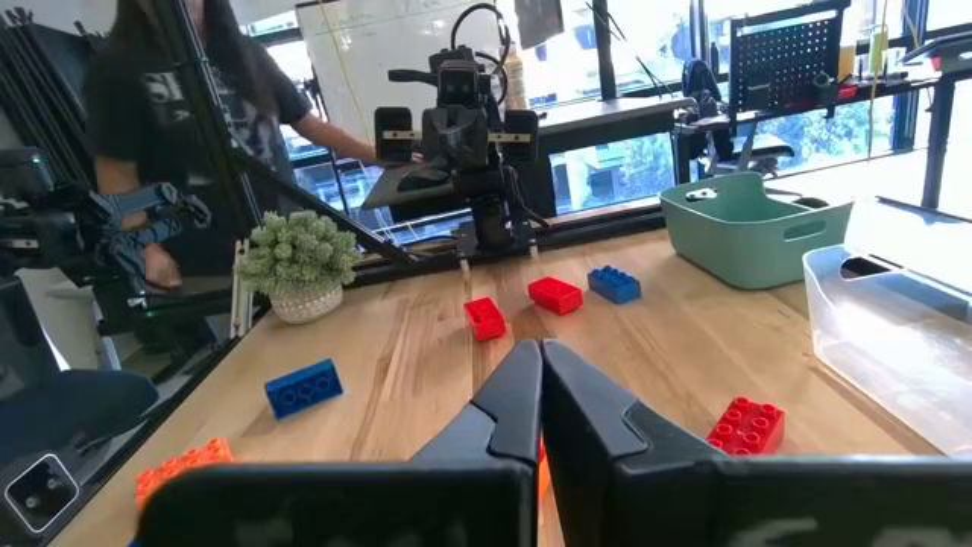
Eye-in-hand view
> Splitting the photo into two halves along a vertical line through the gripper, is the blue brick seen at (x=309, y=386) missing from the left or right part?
right
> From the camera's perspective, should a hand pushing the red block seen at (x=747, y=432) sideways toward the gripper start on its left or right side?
right
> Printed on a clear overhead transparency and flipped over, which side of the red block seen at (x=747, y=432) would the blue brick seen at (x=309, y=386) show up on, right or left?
right
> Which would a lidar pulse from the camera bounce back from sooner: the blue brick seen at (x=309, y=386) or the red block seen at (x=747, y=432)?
the red block
